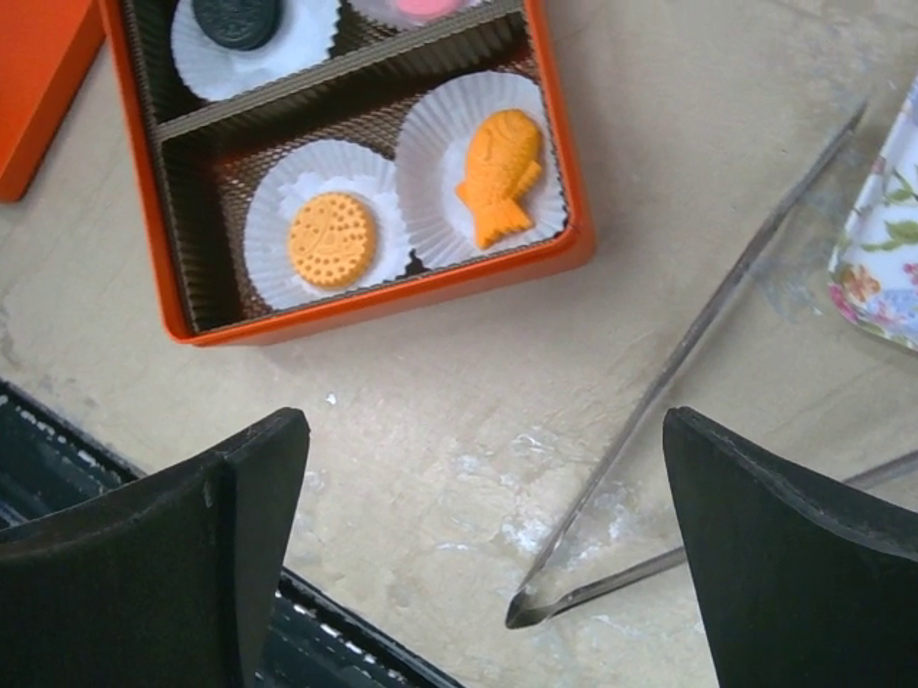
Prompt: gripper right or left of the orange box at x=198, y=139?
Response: right

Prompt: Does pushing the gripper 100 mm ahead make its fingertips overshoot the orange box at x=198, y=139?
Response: No

